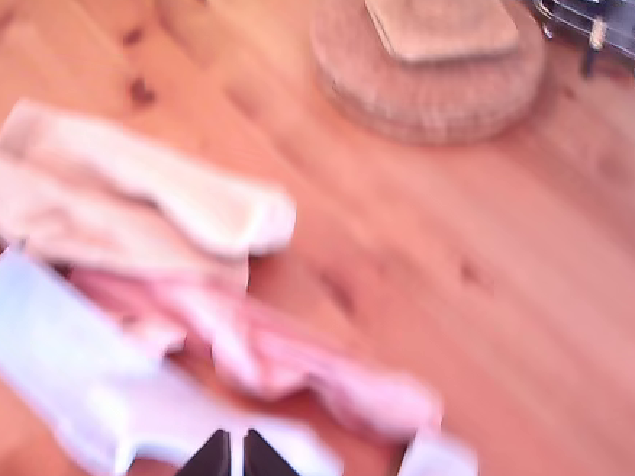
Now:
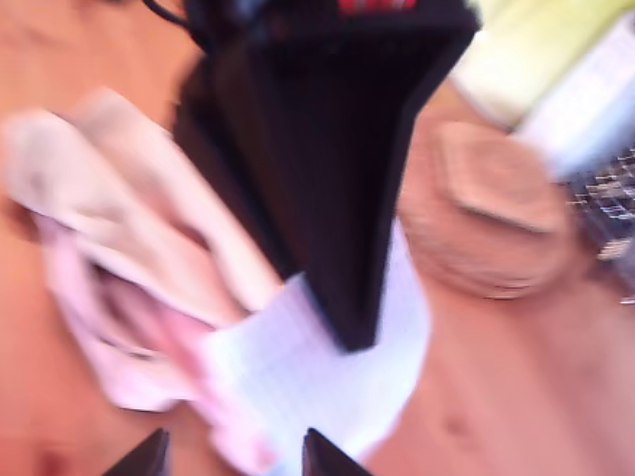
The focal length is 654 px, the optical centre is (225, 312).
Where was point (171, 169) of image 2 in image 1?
[99, 148]
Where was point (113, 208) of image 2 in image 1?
[53, 209]
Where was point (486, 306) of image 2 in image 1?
[475, 148]
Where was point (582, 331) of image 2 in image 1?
[593, 130]
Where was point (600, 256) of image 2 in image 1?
[591, 44]
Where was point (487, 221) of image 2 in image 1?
[443, 61]
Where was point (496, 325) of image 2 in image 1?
[491, 162]
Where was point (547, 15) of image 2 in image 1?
out of view
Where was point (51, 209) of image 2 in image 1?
out of view
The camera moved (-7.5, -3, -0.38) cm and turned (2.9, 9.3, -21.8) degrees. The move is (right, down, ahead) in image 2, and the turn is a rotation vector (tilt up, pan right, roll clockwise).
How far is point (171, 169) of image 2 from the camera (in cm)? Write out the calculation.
Match in image 1: (99, 148)
Lens distortion: small
Corrected for the turn = (99, 148) rotated by (-2.9, -9.3, 21.8) degrees = (56, 121)
Shift in x = 56 - 171 = -115 px
Pixels from centre = 56 - 225 = -169 px
Depth = (focal length · move right - pixels from centre · move ahead) / shift = (654 · (-7.5) - (-169) · (-0.38)) / (-115) = (-4905 - 64.22) / (-115) = -4969.22 / (-115) = 43.2 cm
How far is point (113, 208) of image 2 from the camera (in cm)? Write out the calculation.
Match in image 1: (53, 209)
Lens distortion: small
Corrected for the turn = (53, 209) rotated by (-2.9, -9.3, 21.8) degrees = (-14, 158)
Shift in x = -14 - 113 = -127 px
Pixels from centre = -14 - 225 = -239 px
Depth = (focal length · move right - pixels from centre · move ahead) / shift = (654 · (-7.5) - (-239) · (-0.38)) / (-127) = (-4905 - 90.82) / (-127) = -4995.82 / (-127) = 39.3 cm
